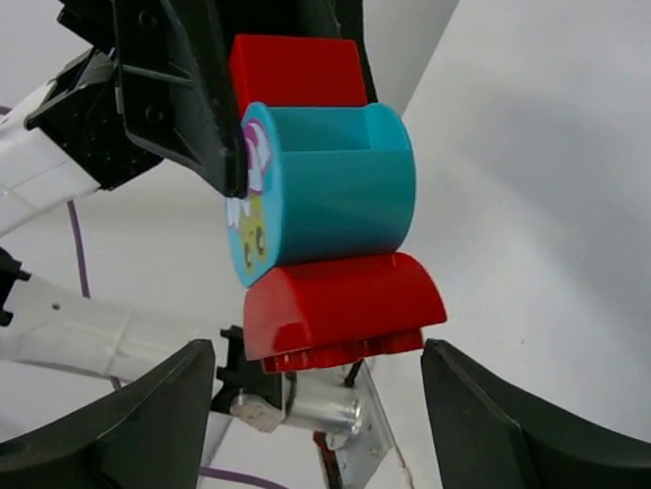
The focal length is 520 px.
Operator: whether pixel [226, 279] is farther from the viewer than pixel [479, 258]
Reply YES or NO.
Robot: YES.
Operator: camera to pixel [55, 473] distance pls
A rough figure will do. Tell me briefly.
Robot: The camera is separated from pixel [55, 473] by 0.06 m.
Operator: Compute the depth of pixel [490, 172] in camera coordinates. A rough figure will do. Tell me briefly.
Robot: The camera depth at pixel [490, 172] is 0.47 m.
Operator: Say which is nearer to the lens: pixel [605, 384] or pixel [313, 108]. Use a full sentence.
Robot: Comparing pixel [605, 384] and pixel [313, 108], the smaller distance from the camera belongs to pixel [313, 108].
